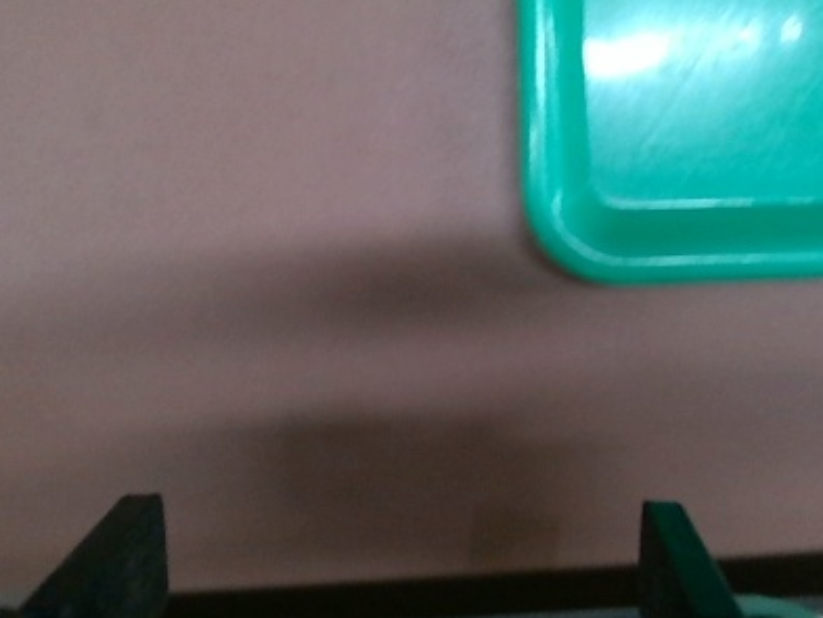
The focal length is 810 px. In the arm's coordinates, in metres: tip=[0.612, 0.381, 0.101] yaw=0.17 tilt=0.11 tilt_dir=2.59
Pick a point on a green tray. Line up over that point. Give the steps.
Green tray: pixel (819, 51)
Spot straight below the gripper: (455, 396)
Offset right in the image ≈ 0.114 m
Offset up in the image ≈ 0.110 m
Image right, in the arm's axes = (cos(yaw), sin(yaw)) = (cos(0.17), sin(0.17)) = (0.986, 0.169)
Image up, in the arm's axes = (-sin(yaw), cos(yaw)) = (-0.169, 0.986)
Move = offset right · image right + offset up · image up = 0.114 · (0.986, 0.169) + 0.110 · (-0.169, 0.986) = (0.094, 0.128) m
Goal = tip + move = (0.612, 0.381) + (0.094, 0.128) = (0.706, 0.509) m
Length of the move = √(0.094² + 0.128²) = 0.159 m
Lined up to begin with (within 0.02 m)? 0.159 ≥ 0.02, so no
